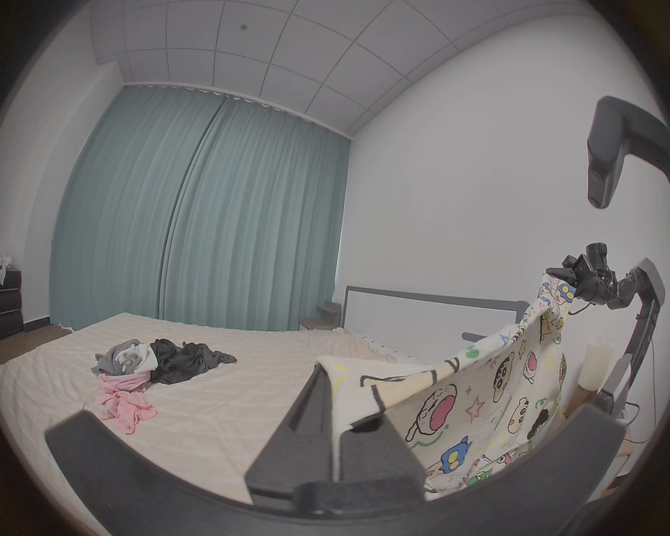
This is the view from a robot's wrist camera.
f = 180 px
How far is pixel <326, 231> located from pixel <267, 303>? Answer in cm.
around 101.0 cm

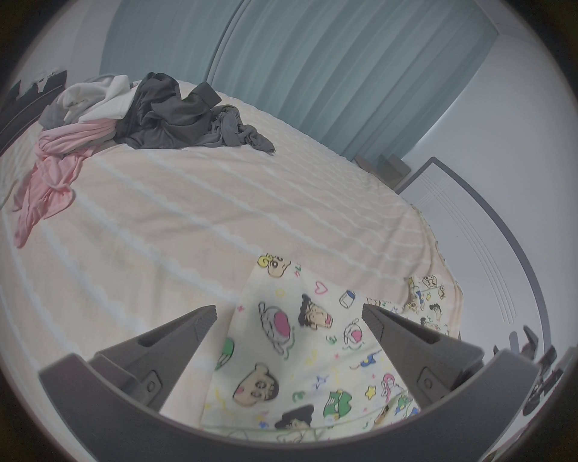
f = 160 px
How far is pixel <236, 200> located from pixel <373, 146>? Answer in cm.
around 145.7 cm

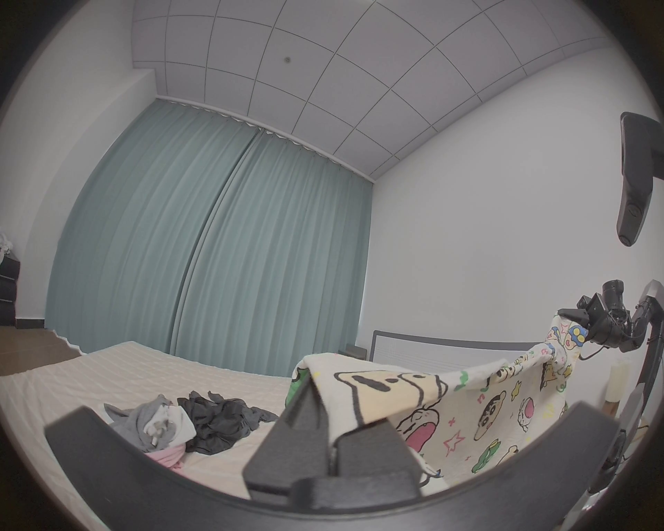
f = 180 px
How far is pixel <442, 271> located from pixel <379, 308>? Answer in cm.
around 72.9 cm

